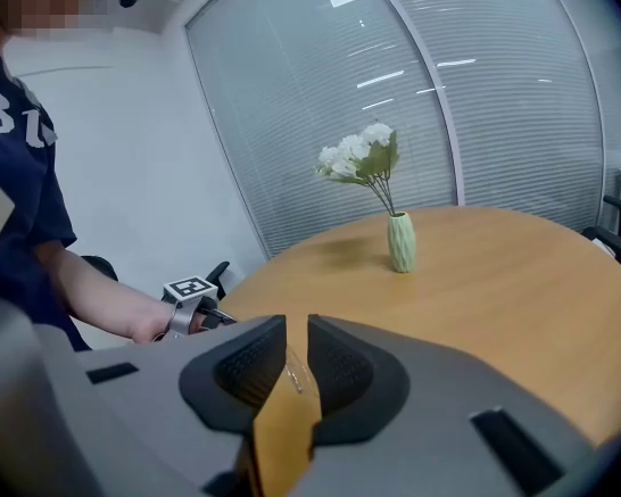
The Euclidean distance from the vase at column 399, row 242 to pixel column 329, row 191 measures 54.4 cm.
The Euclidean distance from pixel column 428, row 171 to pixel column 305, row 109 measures 59.5 cm.
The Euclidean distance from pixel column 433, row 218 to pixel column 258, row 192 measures 84.0 cm.
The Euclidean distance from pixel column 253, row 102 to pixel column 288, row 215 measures 62.5 cm.
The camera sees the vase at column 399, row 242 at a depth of 31.9 cm.
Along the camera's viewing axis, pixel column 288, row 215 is 92.3 cm out.
